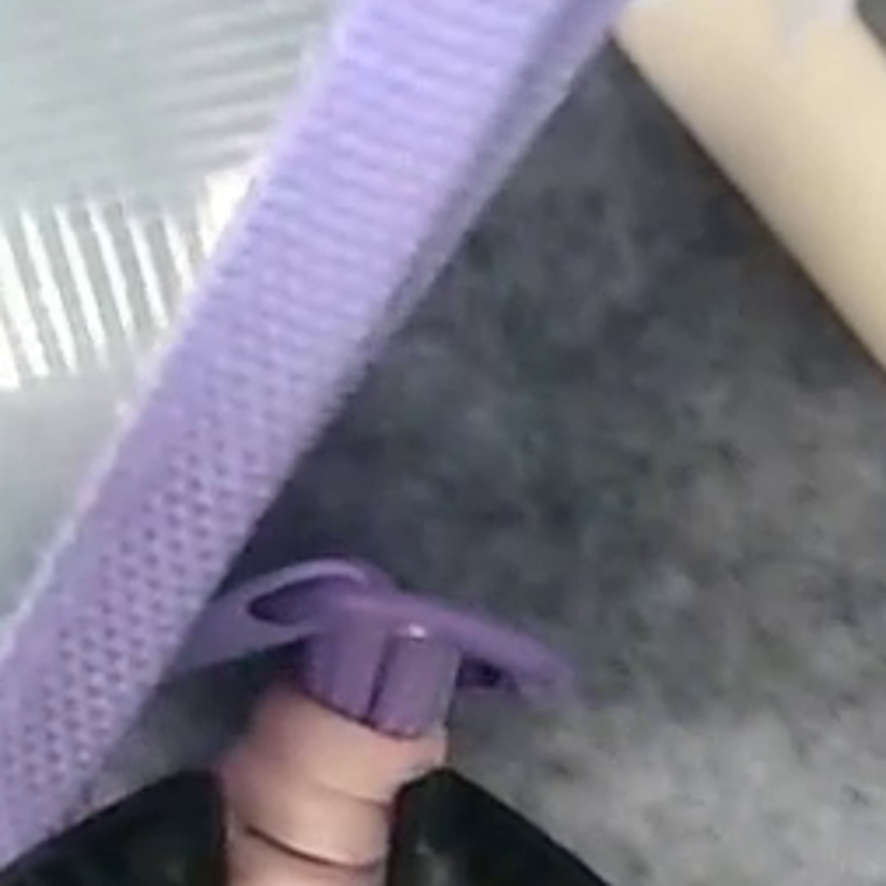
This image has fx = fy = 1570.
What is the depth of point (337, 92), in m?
0.105
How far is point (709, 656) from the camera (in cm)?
12.4
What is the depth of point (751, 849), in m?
0.129
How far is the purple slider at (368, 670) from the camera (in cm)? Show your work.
Physical size ≈ 1.1 cm
Opposite edges: (354, 718), (395, 584)
Apparent size = √((395 - 354)² + (718 - 584)²) = 140 px
Distance from the camera = focal length × physical size / apparent size = 1570 × 1.1 / 140 = 12.3 cm
